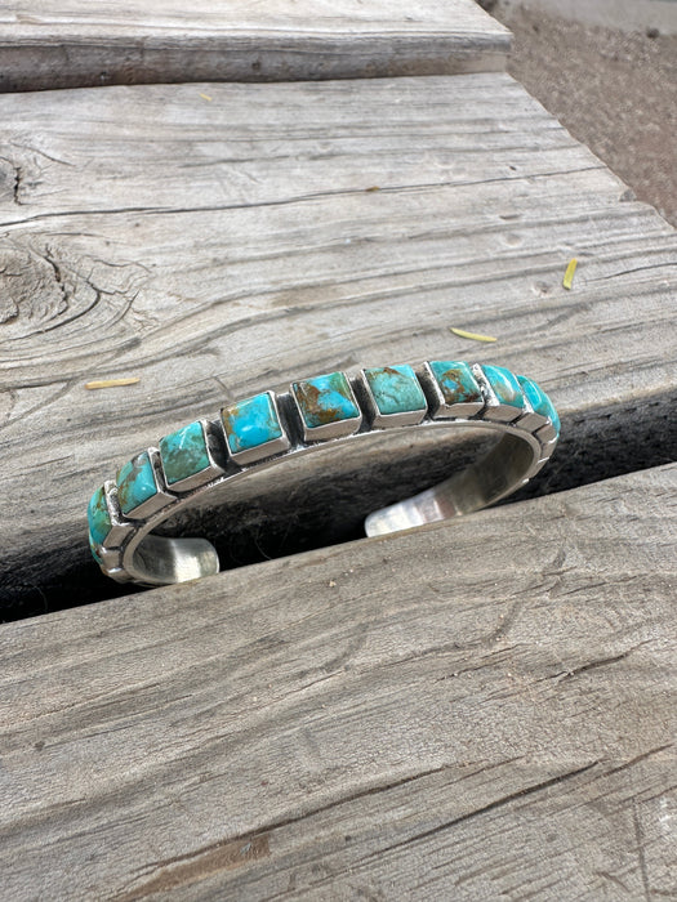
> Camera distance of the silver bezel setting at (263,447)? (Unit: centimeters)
12.1cm
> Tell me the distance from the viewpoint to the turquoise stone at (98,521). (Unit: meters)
0.127m
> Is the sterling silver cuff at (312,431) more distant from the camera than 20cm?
nope
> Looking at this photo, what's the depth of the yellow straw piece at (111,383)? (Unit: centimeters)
14.8cm
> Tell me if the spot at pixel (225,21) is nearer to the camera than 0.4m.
yep
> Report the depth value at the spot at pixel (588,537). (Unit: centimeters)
13.8cm
